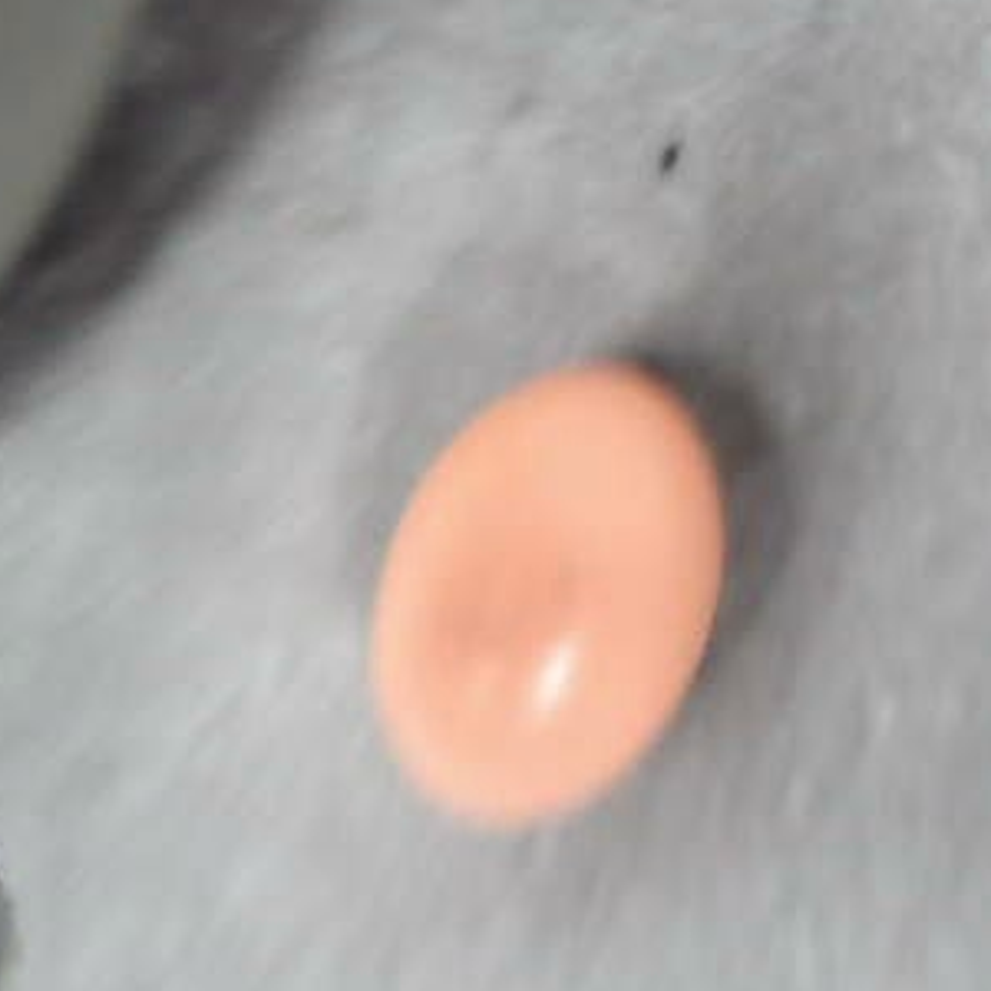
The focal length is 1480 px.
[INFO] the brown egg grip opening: 42 mm
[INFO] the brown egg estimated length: 61 mm
